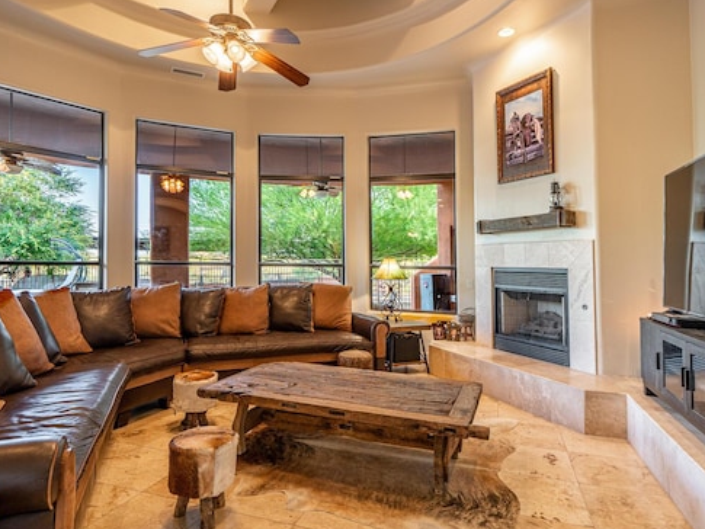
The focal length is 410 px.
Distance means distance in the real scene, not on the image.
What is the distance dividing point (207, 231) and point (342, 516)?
3836mm

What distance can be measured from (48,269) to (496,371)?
4.37 meters

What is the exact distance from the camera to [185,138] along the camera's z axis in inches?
194

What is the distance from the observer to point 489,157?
165 inches

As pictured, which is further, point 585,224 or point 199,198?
point 199,198

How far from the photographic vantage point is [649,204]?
314 centimetres

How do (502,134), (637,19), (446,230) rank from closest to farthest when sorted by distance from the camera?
(637,19) < (502,134) < (446,230)

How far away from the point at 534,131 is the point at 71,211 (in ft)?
15.0

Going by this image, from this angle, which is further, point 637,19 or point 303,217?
point 303,217

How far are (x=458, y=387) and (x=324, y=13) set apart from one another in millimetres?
4151

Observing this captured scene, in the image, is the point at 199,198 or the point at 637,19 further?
the point at 199,198

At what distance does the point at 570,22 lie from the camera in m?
3.44

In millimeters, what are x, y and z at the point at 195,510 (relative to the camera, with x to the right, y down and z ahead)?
(-762, 1200, 1981)

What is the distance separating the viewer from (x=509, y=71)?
13.0ft

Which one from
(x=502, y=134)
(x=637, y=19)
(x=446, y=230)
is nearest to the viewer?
(x=637, y=19)

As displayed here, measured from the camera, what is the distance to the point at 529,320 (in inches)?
154

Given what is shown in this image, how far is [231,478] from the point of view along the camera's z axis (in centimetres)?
189

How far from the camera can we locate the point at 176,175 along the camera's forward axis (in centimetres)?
486

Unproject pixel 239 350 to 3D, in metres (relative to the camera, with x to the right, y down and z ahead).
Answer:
(-0.99, 0.76, 3.61)

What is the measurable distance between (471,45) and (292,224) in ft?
9.00

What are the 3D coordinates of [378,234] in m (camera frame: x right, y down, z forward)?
(0.33, -0.36, 5.16)

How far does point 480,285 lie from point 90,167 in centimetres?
424

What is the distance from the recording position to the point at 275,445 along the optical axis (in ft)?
8.81
